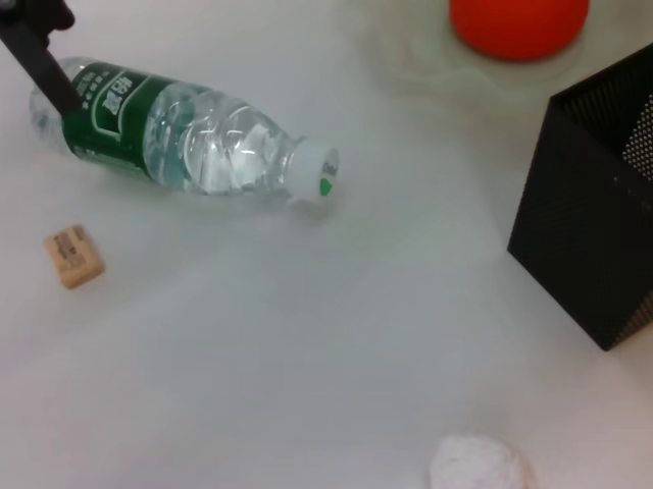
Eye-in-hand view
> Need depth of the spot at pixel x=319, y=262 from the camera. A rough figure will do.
340 millimetres
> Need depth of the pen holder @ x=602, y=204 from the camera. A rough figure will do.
239 millimetres
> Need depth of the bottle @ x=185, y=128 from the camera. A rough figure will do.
329 millimetres
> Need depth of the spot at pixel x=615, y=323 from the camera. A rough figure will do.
276 millimetres
